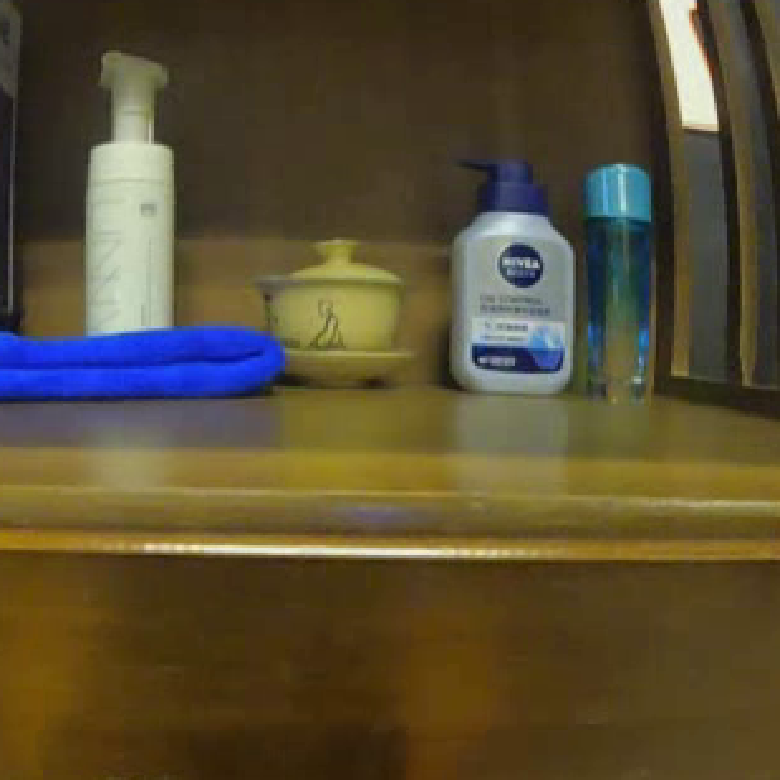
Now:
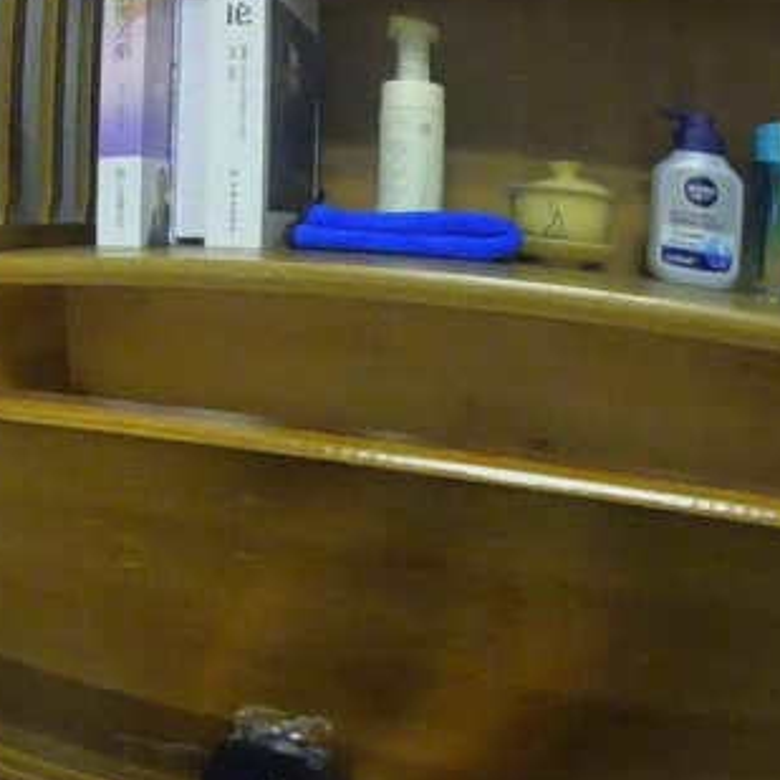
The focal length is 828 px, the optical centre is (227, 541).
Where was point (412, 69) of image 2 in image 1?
[131, 127]
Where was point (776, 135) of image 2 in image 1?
[612, 181]
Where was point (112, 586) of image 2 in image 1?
moved
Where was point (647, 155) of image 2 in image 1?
[446, 221]
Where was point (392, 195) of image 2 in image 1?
[104, 307]
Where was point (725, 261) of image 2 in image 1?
[555, 357]
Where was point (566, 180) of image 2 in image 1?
[340, 266]
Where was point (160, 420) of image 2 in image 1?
moved
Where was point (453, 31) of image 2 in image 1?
[188, 71]
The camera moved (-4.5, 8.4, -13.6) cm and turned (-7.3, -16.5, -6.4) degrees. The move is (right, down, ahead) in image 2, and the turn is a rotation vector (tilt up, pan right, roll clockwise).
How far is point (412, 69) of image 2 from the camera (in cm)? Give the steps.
Match in image 1: (131, 127)
Lens distortion: too large to triangulate
Depth ≈ 45.5 cm
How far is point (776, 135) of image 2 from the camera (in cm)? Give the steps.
Match in image 1: (612, 181)
Lens distortion: too large to triangulate
Depth ≈ 38.2 cm
